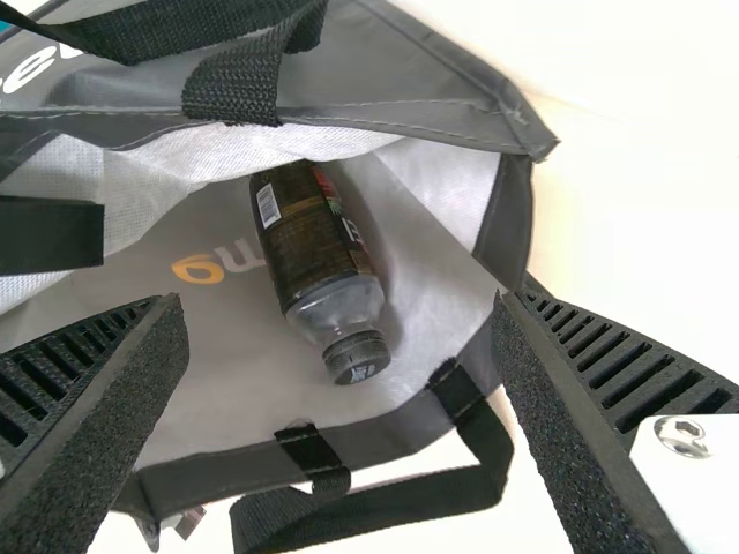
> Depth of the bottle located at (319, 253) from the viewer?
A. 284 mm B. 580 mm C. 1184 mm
A
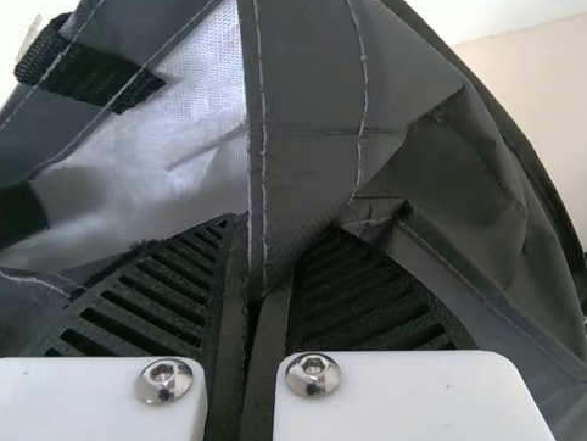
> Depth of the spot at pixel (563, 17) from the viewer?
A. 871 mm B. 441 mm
B
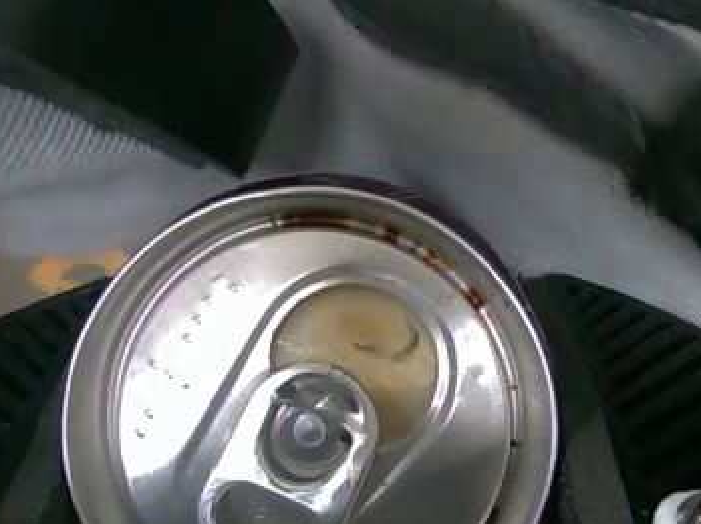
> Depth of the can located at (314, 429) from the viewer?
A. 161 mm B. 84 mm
B
